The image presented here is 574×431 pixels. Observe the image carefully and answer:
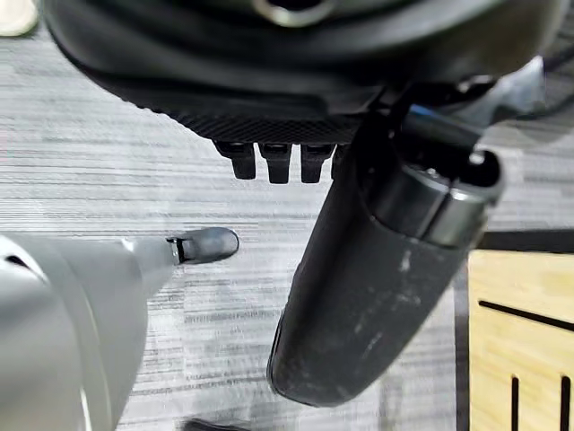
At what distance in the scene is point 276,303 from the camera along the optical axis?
619 millimetres

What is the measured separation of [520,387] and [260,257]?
0.550 m

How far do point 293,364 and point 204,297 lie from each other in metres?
0.556

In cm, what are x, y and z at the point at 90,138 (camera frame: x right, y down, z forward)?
(-43.2, -18.2, 55.7)

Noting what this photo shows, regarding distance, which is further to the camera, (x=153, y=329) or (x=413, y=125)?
(x=153, y=329)

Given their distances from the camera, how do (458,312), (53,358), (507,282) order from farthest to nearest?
(458,312) → (507,282) → (53,358)

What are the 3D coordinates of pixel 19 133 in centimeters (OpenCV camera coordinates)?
(-55.9, -18.7, 53.3)

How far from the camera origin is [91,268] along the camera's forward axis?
17.2 cm

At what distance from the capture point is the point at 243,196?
60.9 cm

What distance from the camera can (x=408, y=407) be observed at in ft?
2.215

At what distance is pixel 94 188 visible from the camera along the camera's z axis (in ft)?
1.826

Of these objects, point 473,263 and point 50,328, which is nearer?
point 50,328

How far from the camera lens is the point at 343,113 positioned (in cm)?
6.1

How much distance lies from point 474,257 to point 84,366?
26.26 inches

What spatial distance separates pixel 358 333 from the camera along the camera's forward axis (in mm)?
71

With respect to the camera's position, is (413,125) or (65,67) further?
(65,67)

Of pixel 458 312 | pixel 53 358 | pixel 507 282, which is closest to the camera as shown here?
pixel 53 358

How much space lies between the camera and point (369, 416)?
0.655 m

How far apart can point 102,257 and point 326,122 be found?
0.654 ft

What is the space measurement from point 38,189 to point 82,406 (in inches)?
23.77

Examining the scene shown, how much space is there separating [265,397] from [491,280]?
0.542m

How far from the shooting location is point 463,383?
689mm

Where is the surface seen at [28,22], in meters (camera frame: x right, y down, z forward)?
(-0.541, -0.405, 0.519)
